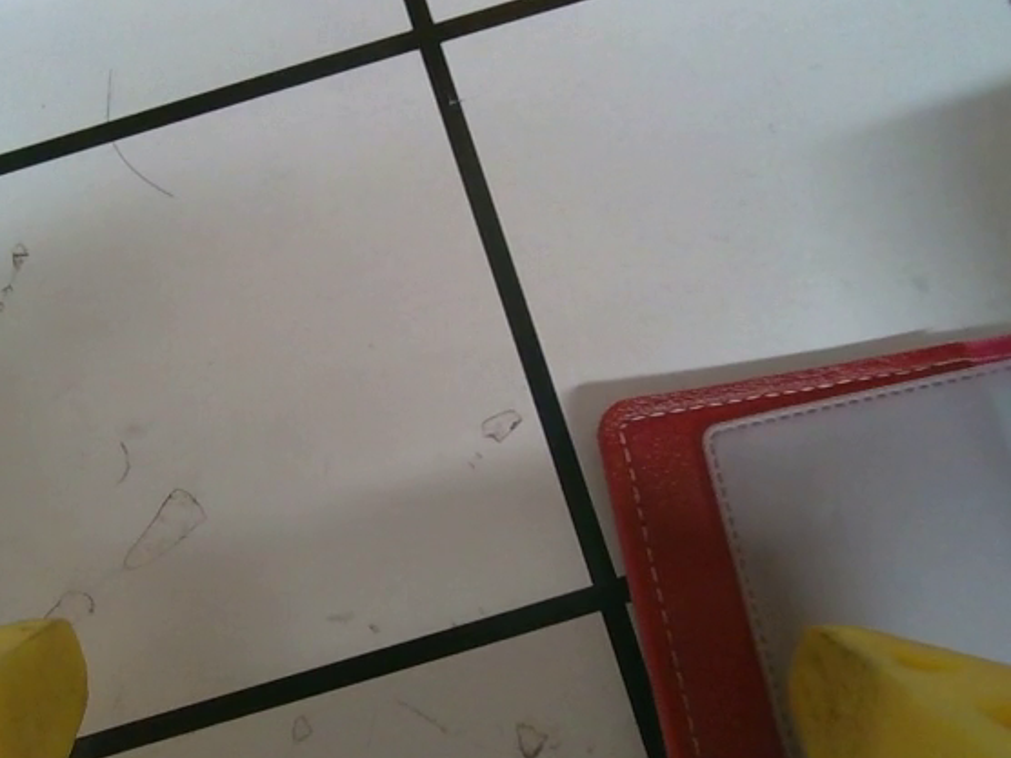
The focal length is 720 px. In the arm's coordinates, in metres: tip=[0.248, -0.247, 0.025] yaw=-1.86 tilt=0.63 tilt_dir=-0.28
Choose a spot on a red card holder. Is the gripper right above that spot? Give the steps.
Red card holder: at (726, 755)
Where the gripper would land: (436, 635)
Error right in the picture ≈ 0.042 m
Error up in the picture ≈ -0.015 m
Picture right, in the arm's axes = (cos(yaw), sin(yaw)) = (cos(-1.86), sin(-1.86)) = (-0.285, -0.958)
Picture up, in the arm's axes = (-sin(yaw), cos(yaw)) = (0.958, -0.285)
Move = error right × picture right + error up × picture up = 0.042 × (-0.285, -0.958) + (-0.015) × (0.958, -0.285) = (-0.026, -0.036) m
Target = tip + move = (0.248, -0.247) + (-0.026, -0.036) = (0.222, -0.283) m
Length of the move = √((-0.026)² + (-0.036)²) = 0.044 m
Lined up (within 0.02 m)? 0.044 ≥ 0.02, so no
